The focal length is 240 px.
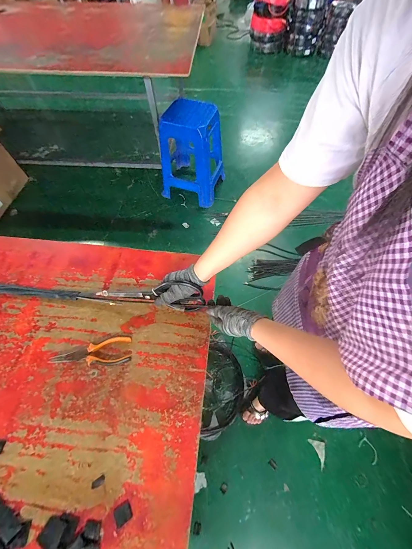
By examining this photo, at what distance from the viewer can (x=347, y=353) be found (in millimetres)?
293

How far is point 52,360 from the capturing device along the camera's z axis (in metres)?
0.507

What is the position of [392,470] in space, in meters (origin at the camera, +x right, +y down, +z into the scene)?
(0.816, 0.849, 1.040)

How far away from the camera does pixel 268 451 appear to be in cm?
108.6

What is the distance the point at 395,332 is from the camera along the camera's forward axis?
223 mm

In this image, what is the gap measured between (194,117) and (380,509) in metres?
2.092

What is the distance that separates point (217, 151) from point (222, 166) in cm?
11.4

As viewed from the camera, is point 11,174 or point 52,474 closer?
point 52,474

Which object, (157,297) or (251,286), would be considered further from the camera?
(251,286)

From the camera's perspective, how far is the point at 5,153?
62.67 inches

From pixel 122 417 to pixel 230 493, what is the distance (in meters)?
0.876

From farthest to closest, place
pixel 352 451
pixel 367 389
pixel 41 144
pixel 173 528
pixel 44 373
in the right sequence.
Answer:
pixel 41 144 → pixel 352 451 → pixel 44 373 → pixel 173 528 → pixel 367 389

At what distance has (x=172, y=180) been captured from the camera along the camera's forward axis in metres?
1.687

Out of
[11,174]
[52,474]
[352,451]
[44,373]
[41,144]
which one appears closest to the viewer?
[52,474]

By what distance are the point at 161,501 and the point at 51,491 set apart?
18.6 centimetres

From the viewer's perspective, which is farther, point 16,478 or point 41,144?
point 41,144

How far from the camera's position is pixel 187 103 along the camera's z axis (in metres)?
1.433

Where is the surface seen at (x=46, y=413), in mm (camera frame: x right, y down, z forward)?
(-304, 263, 470)

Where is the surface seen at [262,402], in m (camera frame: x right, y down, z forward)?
(0.261, 0.578, 1.091)

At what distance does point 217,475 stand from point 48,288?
104.5 cm

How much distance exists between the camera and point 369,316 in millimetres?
254

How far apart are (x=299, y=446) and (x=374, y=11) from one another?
1366 millimetres

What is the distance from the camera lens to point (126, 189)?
1846 millimetres
